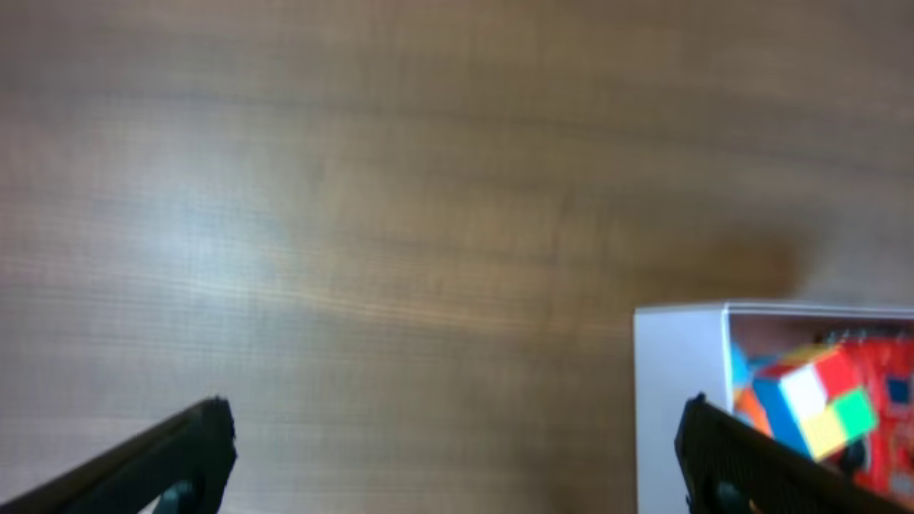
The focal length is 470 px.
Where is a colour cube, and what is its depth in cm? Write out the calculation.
Position in the image: (810, 391)
Edge pixels: (769, 424), (860, 379)
Apparent span = √((860 - 769)² + (424 - 379)²) = 102 px
True span ≈ 5.8 cm
Distance = focal length × true span / apparent span = 470 × 5.8 / 102 = 26.7 cm
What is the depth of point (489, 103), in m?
0.33
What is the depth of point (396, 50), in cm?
32.4
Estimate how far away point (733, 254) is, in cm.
33.0
